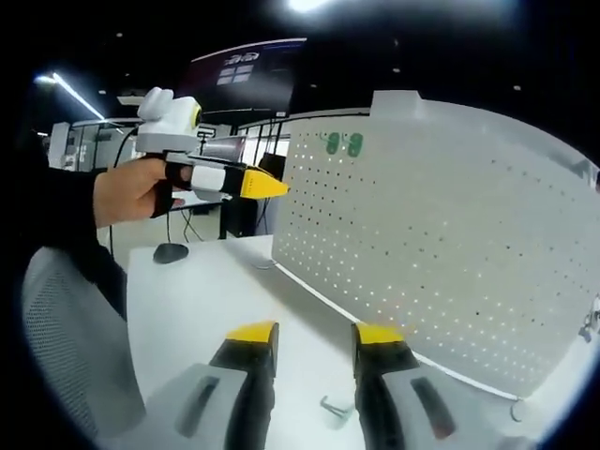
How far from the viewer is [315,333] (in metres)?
0.305

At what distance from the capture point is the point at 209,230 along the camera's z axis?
8.508ft

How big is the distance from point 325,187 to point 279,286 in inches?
9.27

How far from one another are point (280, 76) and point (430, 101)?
268.6 centimetres

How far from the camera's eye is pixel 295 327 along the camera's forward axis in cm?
31.2

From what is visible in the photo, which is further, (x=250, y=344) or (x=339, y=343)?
(x=339, y=343)

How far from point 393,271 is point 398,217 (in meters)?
0.085

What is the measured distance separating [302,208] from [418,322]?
32.2cm

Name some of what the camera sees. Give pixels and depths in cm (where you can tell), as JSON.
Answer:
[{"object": "dark monitor", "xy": [248, 75], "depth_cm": 53.2}, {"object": "white table", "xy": [206, 300], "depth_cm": 31.7}, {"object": "small grey metal hook", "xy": [336, 409]}]

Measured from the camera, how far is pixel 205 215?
10.467ft

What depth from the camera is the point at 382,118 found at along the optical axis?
0.280 m

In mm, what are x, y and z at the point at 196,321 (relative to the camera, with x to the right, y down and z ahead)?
(-191, 150, 260)

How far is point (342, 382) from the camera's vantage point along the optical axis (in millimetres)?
211

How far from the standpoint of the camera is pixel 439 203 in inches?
9.27

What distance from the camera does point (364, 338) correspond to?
0.085 metres

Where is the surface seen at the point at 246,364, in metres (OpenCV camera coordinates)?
(-0.028, 0.057, 0.066)

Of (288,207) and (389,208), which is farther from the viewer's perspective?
(288,207)

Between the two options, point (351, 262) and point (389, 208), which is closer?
point (389, 208)
